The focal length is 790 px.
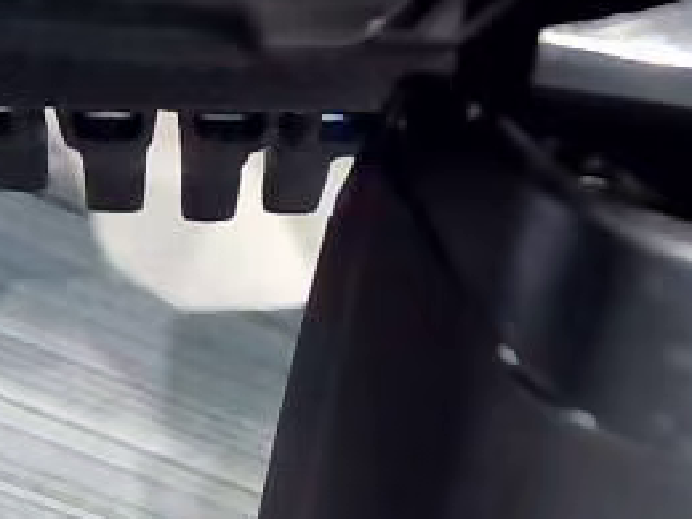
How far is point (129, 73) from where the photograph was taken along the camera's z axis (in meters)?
0.077

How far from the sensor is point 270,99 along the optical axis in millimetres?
83

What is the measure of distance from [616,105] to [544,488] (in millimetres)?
27

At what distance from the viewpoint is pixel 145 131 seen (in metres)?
0.112

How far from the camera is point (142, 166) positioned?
5.06 inches

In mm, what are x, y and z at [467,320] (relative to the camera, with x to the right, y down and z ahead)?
(8, 4, 55)

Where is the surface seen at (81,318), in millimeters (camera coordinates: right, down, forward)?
(-170, 39, 492)

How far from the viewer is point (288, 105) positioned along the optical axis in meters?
0.084

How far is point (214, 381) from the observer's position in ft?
1.706

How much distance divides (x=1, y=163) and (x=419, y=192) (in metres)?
0.094

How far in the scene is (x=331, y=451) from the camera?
0.065m

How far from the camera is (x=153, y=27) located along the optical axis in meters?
0.066

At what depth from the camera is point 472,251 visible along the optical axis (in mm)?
56

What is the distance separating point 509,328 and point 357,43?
0.029 meters

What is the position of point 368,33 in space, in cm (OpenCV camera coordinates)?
(0.2, -1.9, 6.8)

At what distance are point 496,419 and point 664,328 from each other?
0.037 ft
